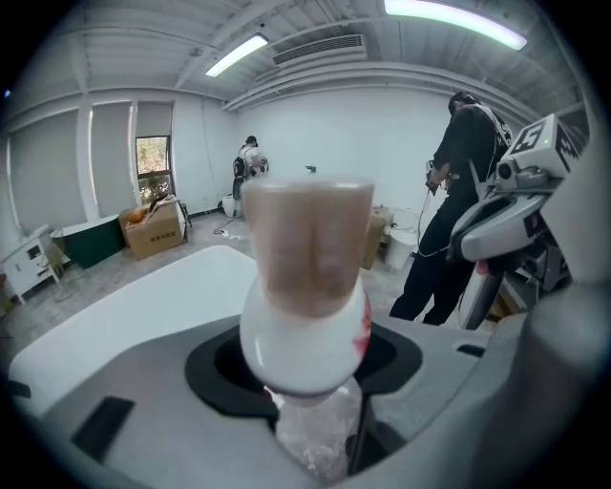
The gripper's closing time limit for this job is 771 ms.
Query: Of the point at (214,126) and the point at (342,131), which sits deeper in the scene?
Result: Farther: the point at (214,126)
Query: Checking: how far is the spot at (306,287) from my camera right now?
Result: The depth is 0.07 meters.
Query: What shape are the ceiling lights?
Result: They are long, narrow rectangles.
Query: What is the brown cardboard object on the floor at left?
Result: Box
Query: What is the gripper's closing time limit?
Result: The gripper's closing time limit is 771 ms.
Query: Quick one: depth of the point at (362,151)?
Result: The point at (362,151) sits about 1.91 meters away.
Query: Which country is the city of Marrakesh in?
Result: Morocco
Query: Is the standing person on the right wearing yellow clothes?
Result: Black
